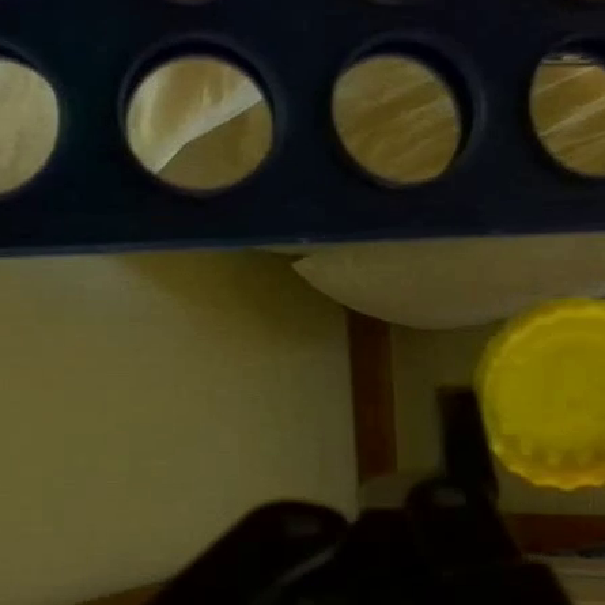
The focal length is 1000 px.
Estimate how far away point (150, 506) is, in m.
1.81
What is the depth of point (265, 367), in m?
2.18
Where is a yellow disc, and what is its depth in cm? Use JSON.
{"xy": [574, 379], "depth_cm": 16.3}
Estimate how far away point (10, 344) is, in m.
1.62
